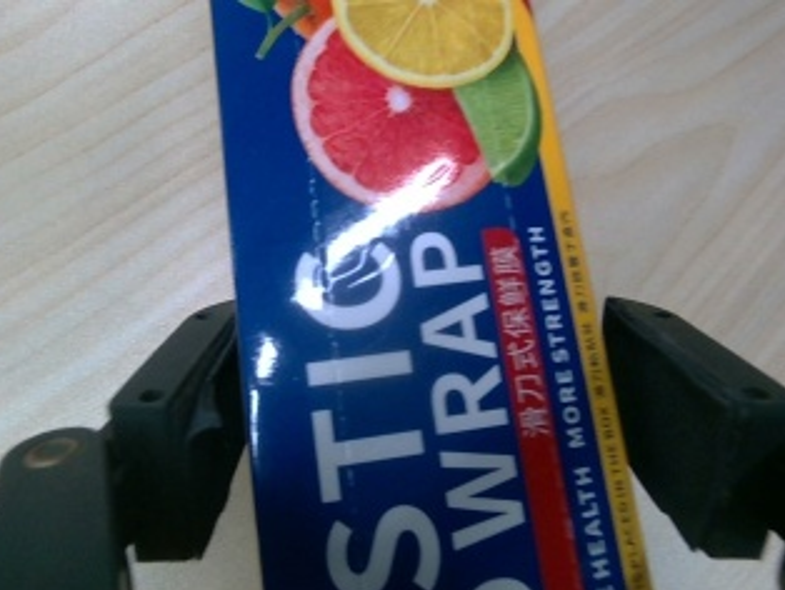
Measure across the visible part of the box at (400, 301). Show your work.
True size ~ 4.9 cm
Edges: (239, 318), (585, 283)
Size in pixels = sqrt((585 - 239)**2 + (318 - 283)**2) = 348 px
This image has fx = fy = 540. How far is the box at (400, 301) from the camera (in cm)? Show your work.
Depth = focal length * true size / size in pixels = 540 * 4.9 / 348 = 7.6 cm
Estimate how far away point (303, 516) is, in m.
0.068
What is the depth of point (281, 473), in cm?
6.9
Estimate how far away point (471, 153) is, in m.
0.081
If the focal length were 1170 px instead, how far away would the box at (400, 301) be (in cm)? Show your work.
Depth = focal length * true size / size in pixels = 1170 * 4.9 / 348 = 16.5 cm
